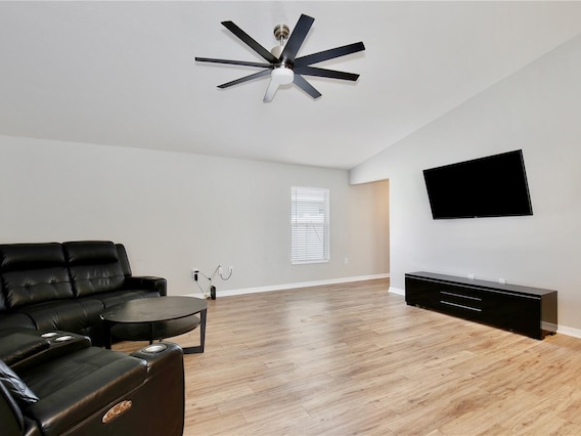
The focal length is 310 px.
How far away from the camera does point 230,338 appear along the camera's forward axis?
11.2ft

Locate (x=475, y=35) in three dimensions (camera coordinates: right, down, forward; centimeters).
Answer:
(190, -188, 319)

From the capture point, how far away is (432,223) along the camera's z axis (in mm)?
4951

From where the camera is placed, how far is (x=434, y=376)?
8.09 feet

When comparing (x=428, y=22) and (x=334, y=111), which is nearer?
(x=428, y=22)

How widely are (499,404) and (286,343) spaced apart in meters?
1.85

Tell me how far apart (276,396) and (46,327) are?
2103mm

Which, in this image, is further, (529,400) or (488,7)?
(488,7)

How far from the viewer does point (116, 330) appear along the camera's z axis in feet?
9.58

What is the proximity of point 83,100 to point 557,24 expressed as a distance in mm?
5112

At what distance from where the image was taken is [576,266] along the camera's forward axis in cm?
332

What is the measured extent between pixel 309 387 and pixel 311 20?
249cm

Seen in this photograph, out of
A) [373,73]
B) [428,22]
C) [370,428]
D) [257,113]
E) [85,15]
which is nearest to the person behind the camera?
[370,428]

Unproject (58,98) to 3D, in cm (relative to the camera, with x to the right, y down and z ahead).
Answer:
(-252, -130, 346)

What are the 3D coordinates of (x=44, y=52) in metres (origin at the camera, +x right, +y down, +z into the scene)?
(-2.16, -1.45, 2.80)

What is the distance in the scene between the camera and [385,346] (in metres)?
3.09

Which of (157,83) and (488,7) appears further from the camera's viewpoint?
(157,83)

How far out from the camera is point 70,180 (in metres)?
4.45

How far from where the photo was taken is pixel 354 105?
4.21 m

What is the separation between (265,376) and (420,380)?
1.22 m

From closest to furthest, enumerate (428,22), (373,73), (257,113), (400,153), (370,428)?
(370,428) < (428,22) < (373,73) < (257,113) < (400,153)

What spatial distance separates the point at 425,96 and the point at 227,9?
111 inches

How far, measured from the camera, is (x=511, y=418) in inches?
75.6
